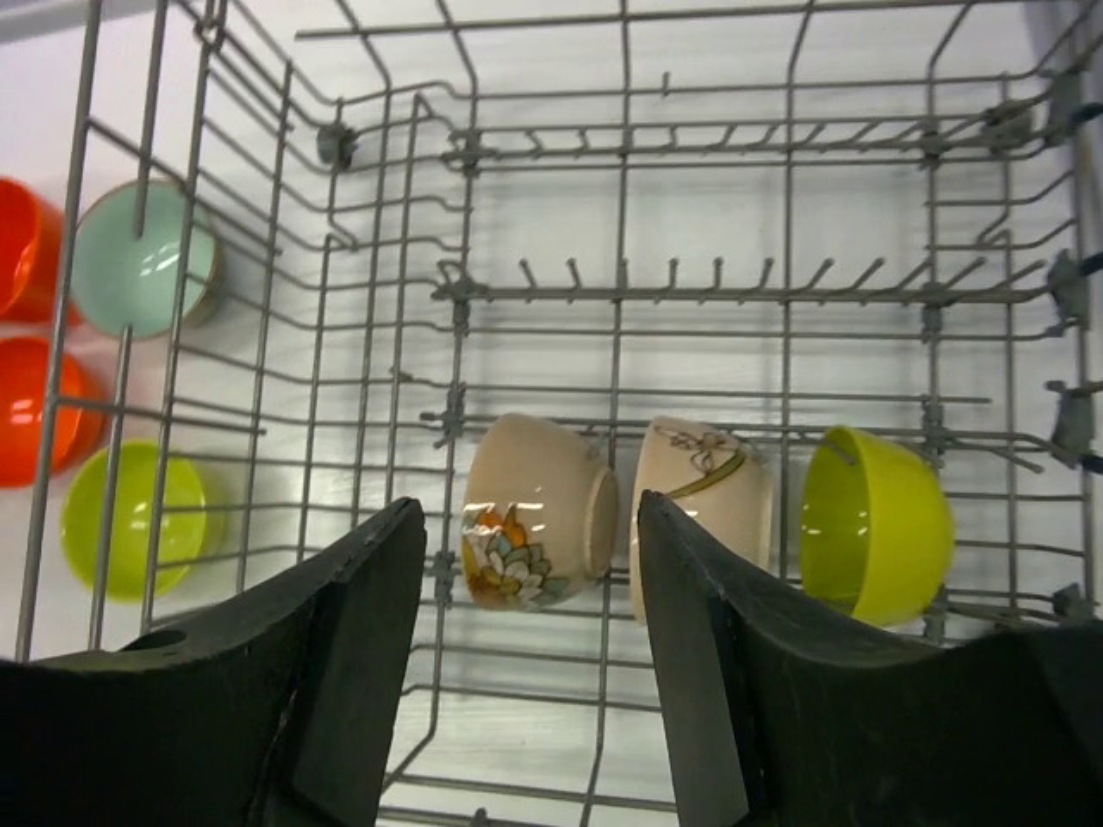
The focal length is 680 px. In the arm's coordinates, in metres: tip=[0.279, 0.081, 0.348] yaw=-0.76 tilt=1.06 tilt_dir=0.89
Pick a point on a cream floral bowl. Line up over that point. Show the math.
Cream floral bowl: at (517, 498)
Going straight down, the gripper lands at: (613, 529)
Error right in the picture ≈ -0.044 m
Error up in the picture ≈ 0.015 m
Picture right, in the arm's axes = (cos(yaw), sin(yaw)) = (cos(-0.76), sin(-0.76)) = (0.725, -0.689)
Picture up, in the arm's axes = (-sin(yaw), cos(yaw)) = (0.689, 0.725)
Move = error right * picture right + error up * picture up = -0.044 * (0.725, -0.689) + 0.015 * (0.689, 0.725) = (-0.022, 0.041) m
Target = tip + move = (0.279, 0.081) + (-0.022, 0.041) = (0.257, 0.122) m
Distance to move = sqrt((-0.022)^2 + 0.041^2) = 0.047 m
Lined up to begin with (within 0.02 m)? 0.047 >= 0.02, so no
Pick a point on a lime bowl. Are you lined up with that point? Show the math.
Lime bowl: at (872, 519)
Going straight down, the gripper lands at: (613, 529)
Error right in the picture ≈ 0.123 m
Error up in the picture ≈ 0.001 m
Picture right, in the arm's axes = (cos(yaw), sin(yaw)) = (cos(-0.76), sin(-0.76)) = (0.725, -0.689)
Picture up, in the arm's axes = (-sin(yaw), cos(yaw)) = (0.689, 0.725)
Move = error right * picture right + error up * picture up = 0.123 * (0.725, -0.689) + 0.001 * (0.689, 0.725) = (0.090, -0.084) m
Target = tip + move = (0.279, 0.081) + (0.090, -0.084) = (0.369, -0.003) m
Distance to move = sqrt(0.090^2 + (-0.084)^2) = 0.123 m
Lined up (within 0.02 m)? 0.123 >= 0.02, so no
